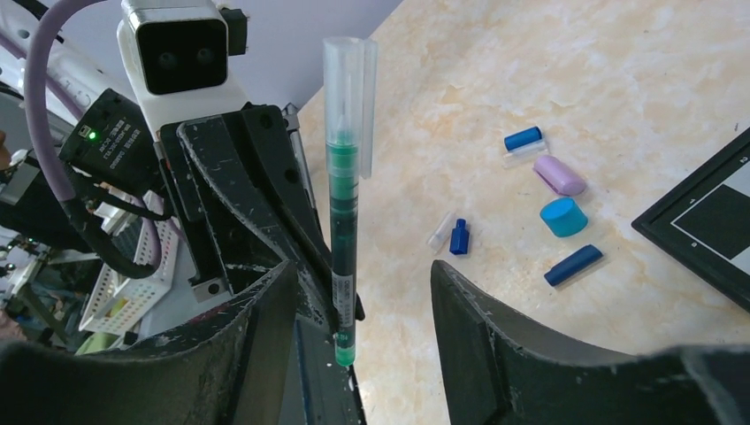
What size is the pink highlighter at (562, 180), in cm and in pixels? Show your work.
True size ≈ 4.2 cm
Endpoints: (538, 159), (578, 194)
Apparent size = √((578 − 538)² + (194 − 159)²) = 53 px
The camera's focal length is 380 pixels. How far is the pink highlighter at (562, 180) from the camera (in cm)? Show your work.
Distance = focal length × true size / apparent size = 380 × 4.2 / 53 = 30.1 cm
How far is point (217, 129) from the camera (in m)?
0.187
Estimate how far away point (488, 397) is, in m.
0.077
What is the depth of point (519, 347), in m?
0.068
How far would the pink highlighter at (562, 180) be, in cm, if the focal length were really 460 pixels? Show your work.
Distance = focal length × true size / apparent size = 460 × 4.2 / 53 = 36.5 cm
